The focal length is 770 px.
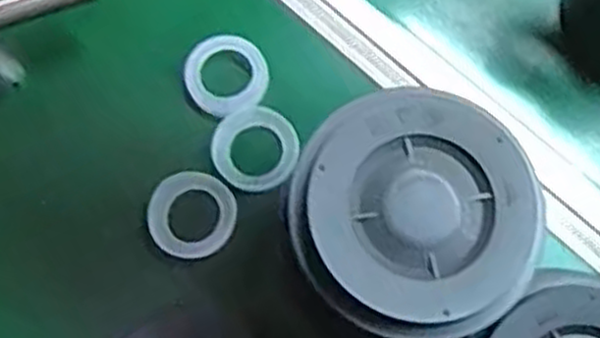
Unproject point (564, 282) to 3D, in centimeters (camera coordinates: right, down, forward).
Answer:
(14.0, 6.0, 40.6)

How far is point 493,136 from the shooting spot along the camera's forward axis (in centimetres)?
37.4

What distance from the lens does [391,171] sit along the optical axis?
371 millimetres

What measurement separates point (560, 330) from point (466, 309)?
0.081m

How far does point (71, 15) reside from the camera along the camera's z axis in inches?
22.75

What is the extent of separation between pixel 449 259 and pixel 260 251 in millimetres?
182

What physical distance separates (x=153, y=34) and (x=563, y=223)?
32.2cm

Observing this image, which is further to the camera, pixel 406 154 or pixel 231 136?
pixel 231 136

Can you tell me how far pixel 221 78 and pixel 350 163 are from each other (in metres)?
0.204

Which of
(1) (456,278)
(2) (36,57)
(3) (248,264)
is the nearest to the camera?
(1) (456,278)

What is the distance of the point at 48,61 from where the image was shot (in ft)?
1.868

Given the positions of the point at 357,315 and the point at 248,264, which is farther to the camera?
the point at 248,264

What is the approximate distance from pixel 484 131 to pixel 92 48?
321 millimetres

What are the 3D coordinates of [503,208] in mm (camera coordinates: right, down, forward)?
(97, 19, 367)

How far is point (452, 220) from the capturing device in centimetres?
36.7

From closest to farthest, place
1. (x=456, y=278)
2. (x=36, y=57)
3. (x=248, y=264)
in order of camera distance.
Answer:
(x=456, y=278) < (x=248, y=264) < (x=36, y=57)

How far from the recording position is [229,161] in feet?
1.758

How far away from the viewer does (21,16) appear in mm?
510

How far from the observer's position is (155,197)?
1.739ft

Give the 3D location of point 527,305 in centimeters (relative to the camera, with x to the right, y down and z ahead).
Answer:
(12.0, 7.2, 40.5)

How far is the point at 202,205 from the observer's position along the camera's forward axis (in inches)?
20.81

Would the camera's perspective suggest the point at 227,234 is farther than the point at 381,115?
Yes

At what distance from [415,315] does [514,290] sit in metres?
0.048
